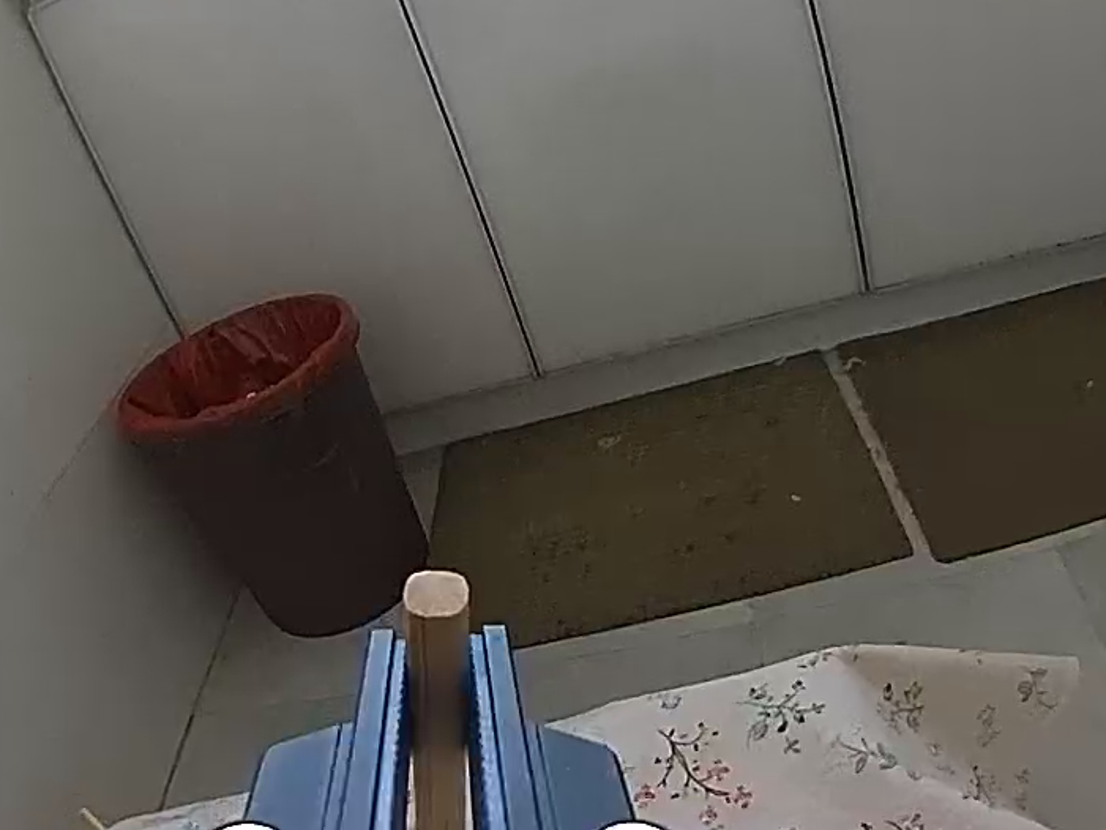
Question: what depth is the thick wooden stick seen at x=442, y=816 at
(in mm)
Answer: 129 millimetres

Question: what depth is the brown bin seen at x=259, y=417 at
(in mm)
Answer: 872 millimetres

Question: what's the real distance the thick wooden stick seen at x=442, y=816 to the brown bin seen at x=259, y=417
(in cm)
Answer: 76.4 centimetres

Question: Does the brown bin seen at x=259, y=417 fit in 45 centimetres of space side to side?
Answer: yes

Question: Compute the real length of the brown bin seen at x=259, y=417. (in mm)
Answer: 367 millimetres

